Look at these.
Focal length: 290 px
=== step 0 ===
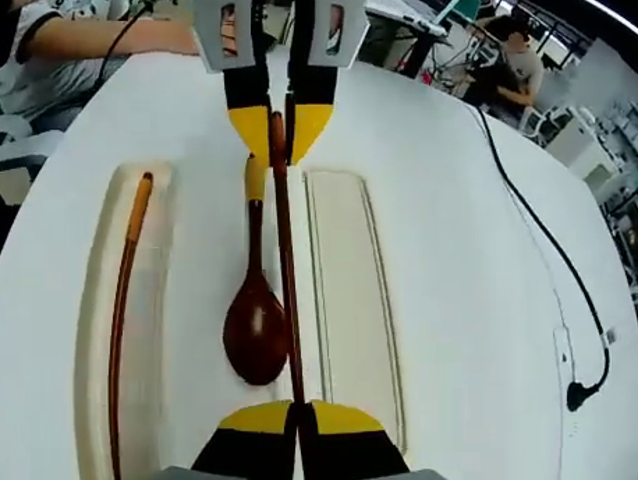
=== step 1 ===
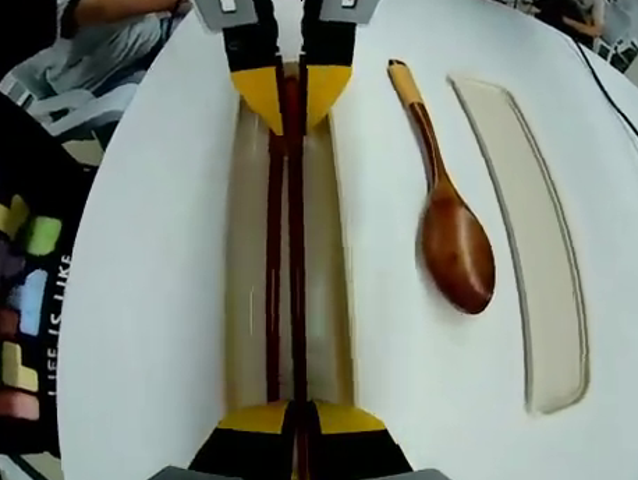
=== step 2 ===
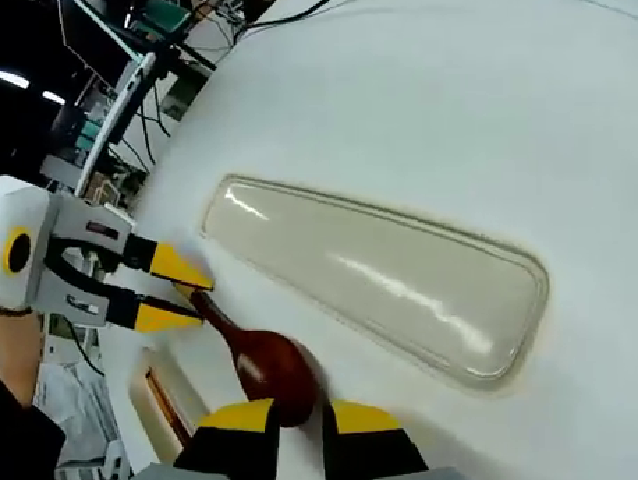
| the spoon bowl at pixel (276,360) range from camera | 12.2 cm |
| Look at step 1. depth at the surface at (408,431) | 11.0 cm |
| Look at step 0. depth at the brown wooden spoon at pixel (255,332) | 15.8 cm |
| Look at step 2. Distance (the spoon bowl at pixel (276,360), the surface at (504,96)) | 17.5 cm |
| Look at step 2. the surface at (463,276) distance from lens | 10.6 cm |
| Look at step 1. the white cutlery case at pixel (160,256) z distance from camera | 14.3 cm |
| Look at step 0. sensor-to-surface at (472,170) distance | 35.2 cm |
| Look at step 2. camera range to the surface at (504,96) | 11.8 cm |
